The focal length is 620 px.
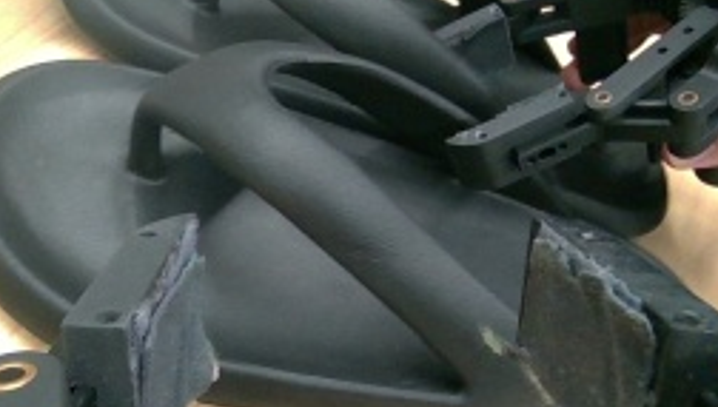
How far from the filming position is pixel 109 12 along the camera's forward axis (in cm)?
23.2

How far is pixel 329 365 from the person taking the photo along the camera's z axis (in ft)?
0.597

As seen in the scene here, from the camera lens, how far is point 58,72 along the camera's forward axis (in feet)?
0.676

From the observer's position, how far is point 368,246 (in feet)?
0.571

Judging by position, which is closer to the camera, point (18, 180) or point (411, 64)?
point (18, 180)

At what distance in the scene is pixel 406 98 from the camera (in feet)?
0.745

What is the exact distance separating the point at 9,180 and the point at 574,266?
0.530 ft

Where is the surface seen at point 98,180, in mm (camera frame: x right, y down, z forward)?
(-84, -7, 193)

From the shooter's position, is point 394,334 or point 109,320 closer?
point 109,320

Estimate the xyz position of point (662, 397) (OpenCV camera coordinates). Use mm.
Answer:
(36, 23, 76)

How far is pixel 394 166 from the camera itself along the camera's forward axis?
254 millimetres

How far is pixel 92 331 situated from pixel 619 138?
0.179 m

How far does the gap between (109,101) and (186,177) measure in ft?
0.127

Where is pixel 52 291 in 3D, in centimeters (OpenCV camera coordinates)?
(-8.6, 2.5, 16.5)

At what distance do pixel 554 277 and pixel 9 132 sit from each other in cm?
16.9

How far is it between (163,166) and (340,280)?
0.070m

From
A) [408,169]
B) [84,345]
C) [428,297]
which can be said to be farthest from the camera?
[408,169]

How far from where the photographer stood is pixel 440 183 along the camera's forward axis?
0.859 ft

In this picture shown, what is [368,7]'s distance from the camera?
0.220 metres

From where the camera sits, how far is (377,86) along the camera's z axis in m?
0.221

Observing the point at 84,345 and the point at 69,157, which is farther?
the point at 69,157

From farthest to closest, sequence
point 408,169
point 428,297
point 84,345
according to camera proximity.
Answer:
point 408,169
point 428,297
point 84,345

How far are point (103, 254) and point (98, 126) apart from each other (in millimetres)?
49
